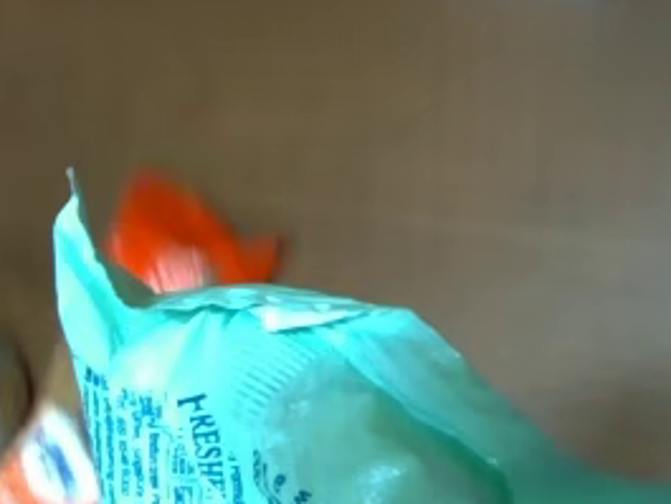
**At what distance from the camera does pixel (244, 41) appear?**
It's roughly 413 millimetres from the lens.

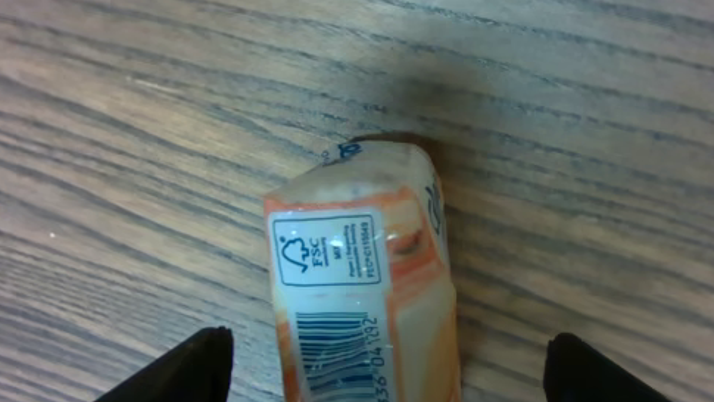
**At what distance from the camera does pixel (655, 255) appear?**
It's roughly 114 millimetres from the lens.

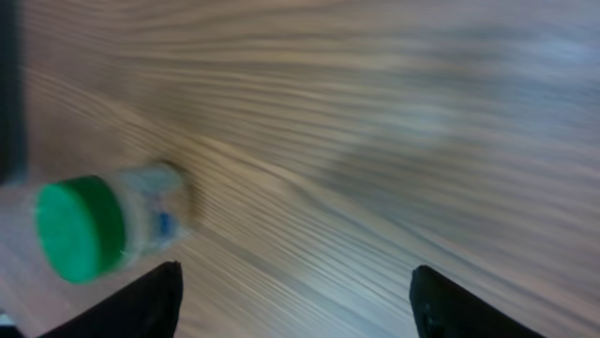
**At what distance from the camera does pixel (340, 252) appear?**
It's roughly 194 millimetres from the lens.

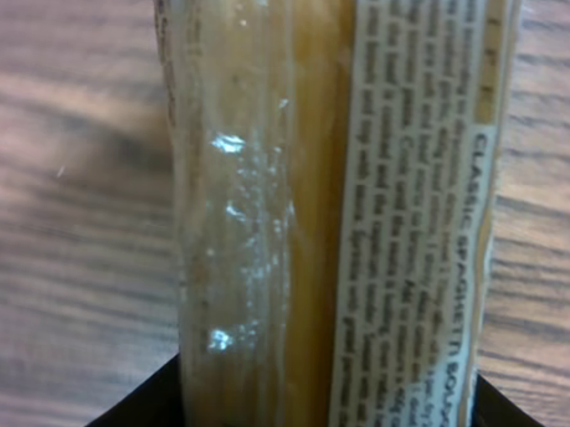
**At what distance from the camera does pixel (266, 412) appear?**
It's roughly 70 millimetres from the lens.

